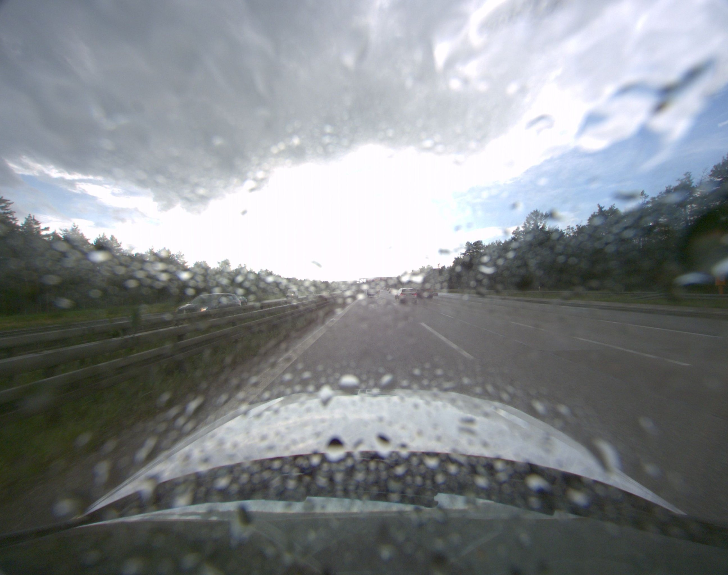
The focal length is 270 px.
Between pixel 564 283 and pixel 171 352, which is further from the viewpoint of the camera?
pixel 564 283

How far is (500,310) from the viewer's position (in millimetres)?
15614

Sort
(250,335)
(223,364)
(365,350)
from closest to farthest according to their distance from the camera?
(223,364)
(365,350)
(250,335)

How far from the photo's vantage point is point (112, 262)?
5137cm

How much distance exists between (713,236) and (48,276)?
80.0m

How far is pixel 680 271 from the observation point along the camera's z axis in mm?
31438

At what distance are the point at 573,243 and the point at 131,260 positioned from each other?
79.7 m

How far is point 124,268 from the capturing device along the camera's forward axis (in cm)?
5059

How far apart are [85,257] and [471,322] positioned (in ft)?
218

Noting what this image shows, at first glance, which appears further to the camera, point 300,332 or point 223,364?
point 300,332

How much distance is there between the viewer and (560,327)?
9.05 metres

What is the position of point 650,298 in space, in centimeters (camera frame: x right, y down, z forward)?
(2112, 89, 2048)

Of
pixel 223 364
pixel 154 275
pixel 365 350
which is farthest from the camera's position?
pixel 154 275

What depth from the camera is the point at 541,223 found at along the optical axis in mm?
56285

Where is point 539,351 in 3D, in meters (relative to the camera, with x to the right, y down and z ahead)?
(3.67, 1.39, 5.85)

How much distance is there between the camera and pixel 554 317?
464 inches

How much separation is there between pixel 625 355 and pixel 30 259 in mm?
60905

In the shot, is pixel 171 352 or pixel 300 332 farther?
pixel 300 332

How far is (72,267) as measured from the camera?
4165 centimetres

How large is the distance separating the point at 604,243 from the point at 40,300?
262 ft

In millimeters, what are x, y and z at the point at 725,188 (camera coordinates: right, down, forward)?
(31964, -8629, 24427)

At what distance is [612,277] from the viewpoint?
40163 millimetres

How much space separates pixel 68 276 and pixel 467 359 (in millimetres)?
61961
